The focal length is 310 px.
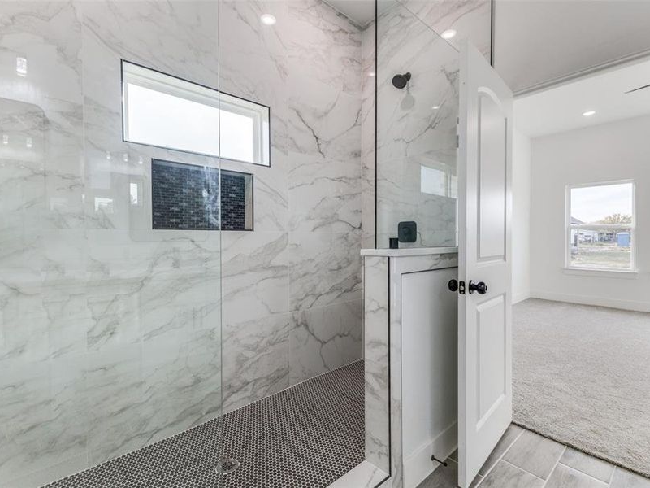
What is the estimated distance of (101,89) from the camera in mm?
1510

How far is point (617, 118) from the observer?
4.55m

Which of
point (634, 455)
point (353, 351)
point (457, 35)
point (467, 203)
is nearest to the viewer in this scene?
point (467, 203)

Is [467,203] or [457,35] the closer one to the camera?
[467,203]

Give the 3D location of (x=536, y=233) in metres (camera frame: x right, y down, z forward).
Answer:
(3.78, -0.18, 5.64)

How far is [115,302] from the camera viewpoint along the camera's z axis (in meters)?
1.57

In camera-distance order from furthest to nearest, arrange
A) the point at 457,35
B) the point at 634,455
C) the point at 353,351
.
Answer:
the point at 353,351
the point at 457,35
the point at 634,455

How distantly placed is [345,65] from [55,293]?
2.56 metres

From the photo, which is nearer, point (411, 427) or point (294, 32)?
point (411, 427)

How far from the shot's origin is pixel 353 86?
2736mm

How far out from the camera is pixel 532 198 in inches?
223

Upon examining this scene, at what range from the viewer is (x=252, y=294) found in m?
2.08

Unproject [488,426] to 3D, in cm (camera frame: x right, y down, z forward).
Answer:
(81, 90, 156)

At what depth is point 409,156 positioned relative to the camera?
207 centimetres

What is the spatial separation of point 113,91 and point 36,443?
5.41 feet

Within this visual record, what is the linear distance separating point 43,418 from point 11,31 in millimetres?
1664

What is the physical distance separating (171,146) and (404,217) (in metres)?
1.45

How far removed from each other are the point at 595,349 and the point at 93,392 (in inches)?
161

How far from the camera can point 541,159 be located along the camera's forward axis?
5.53m

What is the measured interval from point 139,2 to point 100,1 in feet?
0.58

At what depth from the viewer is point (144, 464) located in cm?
148

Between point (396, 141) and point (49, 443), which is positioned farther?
point (396, 141)

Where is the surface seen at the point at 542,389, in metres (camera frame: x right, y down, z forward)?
(1.55, 1.04, 2.26)
